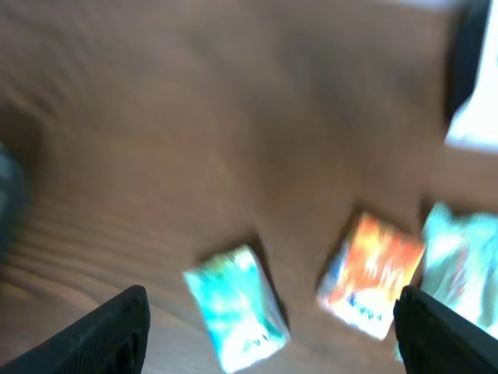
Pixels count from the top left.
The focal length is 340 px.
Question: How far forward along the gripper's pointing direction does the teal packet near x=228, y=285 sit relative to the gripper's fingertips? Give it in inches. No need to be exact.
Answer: 4 inches

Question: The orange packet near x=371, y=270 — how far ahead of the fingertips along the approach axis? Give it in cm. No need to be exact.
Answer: 12 centimetres

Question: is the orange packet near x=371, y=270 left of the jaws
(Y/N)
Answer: N

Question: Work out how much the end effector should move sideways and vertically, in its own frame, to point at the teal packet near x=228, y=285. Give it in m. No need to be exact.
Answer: Left by 0.03 metres; down by 0.09 metres

